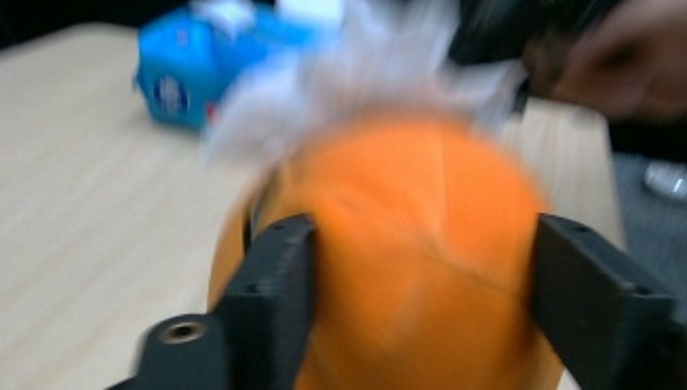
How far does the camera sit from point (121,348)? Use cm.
22.0 centimetres

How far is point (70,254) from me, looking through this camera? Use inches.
10.7 inches

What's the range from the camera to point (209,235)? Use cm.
28.4 centimetres

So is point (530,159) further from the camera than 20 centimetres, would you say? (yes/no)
yes

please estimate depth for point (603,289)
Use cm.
6.9 centimetres

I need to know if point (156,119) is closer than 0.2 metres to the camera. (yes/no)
no

